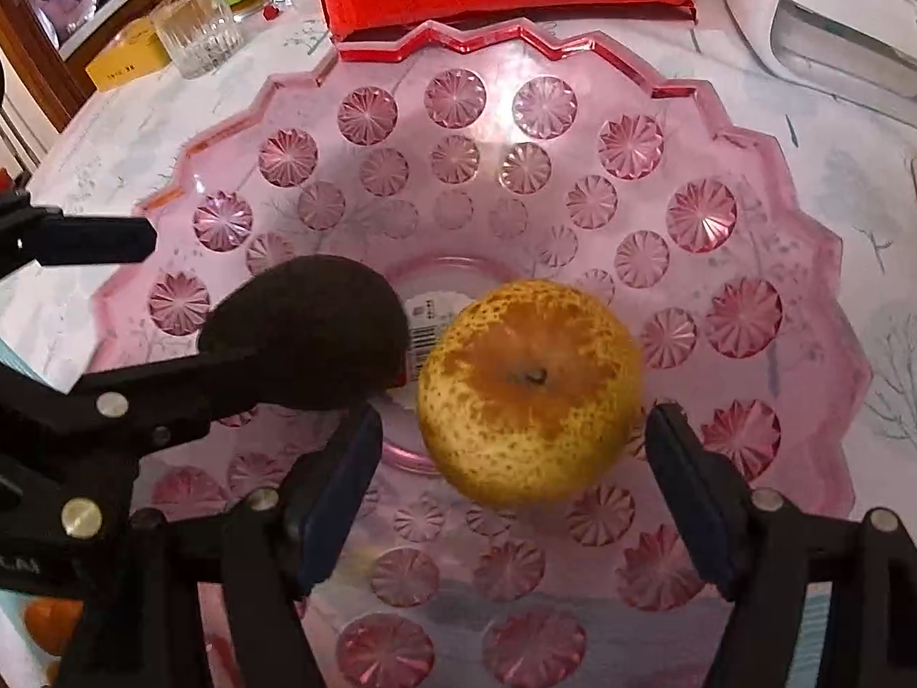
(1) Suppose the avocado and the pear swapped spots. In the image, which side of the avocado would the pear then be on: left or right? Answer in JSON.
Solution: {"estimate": "left"}
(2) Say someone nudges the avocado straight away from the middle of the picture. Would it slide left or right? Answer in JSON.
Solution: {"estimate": "left"}
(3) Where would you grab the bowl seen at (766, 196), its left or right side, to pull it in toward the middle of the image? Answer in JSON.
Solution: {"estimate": "left"}
